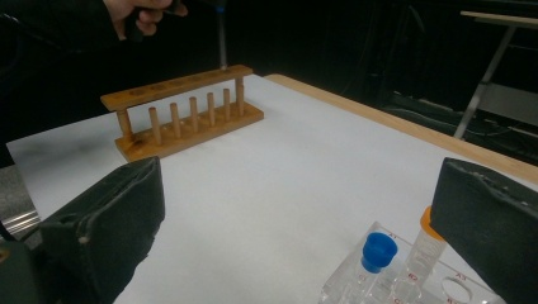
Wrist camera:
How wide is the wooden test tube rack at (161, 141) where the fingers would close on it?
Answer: 0.105 metres.
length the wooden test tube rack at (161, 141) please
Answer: 0.202 metres.
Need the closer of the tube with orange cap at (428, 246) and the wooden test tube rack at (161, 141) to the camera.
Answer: The tube with orange cap.
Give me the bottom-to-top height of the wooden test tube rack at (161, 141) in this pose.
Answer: 0.088 metres.
